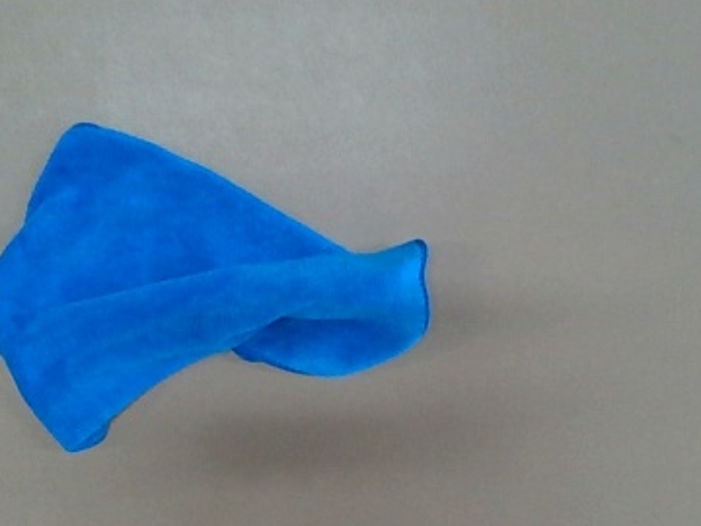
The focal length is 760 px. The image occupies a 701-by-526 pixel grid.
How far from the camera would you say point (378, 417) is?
52.4 cm

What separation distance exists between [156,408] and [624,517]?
34.5cm

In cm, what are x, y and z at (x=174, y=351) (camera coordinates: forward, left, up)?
(49.5, 11.8, -6.0)

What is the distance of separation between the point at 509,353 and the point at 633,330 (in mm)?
87

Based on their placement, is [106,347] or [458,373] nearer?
[106,347]

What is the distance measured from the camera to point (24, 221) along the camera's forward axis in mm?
483

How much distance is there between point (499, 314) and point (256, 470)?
0.20 meters

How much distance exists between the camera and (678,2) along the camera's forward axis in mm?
510

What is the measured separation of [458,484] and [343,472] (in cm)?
8.3

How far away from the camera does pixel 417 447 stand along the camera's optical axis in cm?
52.8

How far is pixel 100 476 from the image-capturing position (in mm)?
510

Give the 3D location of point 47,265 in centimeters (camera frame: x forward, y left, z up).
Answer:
(48.5, 20.0, -0.2)

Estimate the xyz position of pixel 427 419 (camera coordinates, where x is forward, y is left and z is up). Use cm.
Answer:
(52.7, -5.3, -11.1)

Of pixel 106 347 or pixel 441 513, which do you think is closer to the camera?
pixel 106 347

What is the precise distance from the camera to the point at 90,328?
0.49 metres

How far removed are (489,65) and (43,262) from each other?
316mm

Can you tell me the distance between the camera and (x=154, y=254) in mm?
497

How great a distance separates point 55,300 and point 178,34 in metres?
0.19

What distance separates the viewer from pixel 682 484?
21.47 inches

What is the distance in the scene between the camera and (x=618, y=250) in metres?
0.52
